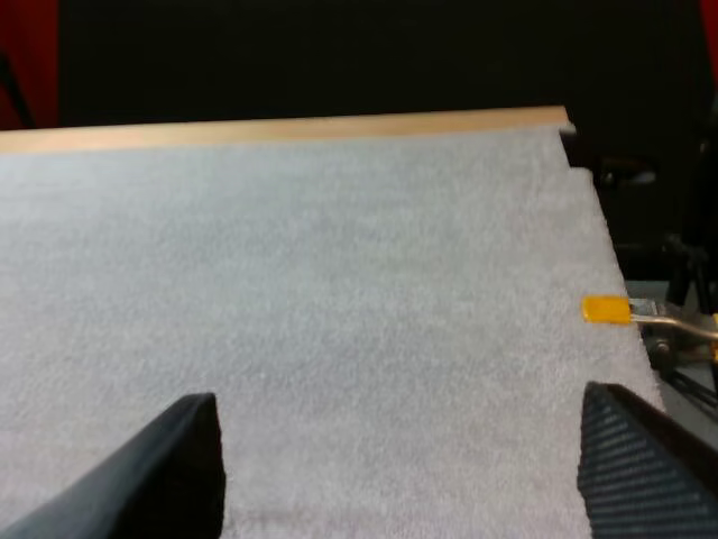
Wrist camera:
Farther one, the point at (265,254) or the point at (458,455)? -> The point at (265,254)
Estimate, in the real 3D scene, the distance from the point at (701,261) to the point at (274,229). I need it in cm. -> 75.3 centimeters
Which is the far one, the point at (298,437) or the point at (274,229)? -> The point at (274,229)
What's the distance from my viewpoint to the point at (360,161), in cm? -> 73.7 centimeters
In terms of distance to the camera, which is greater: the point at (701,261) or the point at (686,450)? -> The point at (701,261)
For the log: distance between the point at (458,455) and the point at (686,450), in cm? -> 36.8 centimeters
